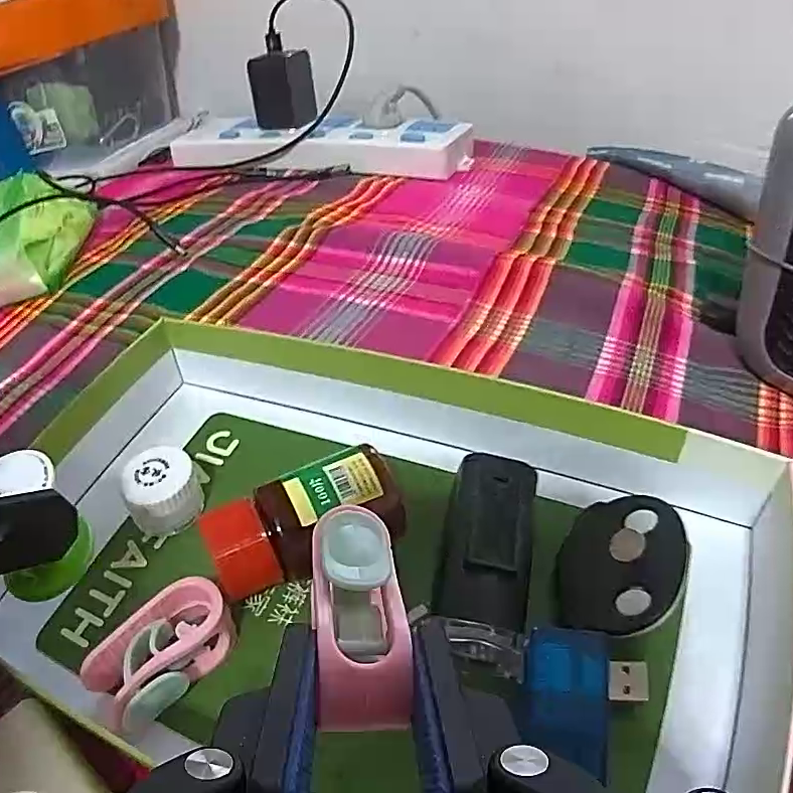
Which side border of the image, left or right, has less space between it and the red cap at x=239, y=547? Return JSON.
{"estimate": "left"}
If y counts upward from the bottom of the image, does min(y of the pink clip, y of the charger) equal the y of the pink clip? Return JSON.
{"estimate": "yes"}
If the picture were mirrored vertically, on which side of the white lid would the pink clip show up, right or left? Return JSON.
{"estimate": "right"}
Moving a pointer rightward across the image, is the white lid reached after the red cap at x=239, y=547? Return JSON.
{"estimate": "no"}
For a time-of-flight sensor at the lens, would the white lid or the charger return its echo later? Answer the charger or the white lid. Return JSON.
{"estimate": "the charger"}
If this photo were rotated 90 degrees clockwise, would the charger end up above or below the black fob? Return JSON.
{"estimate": "above"}
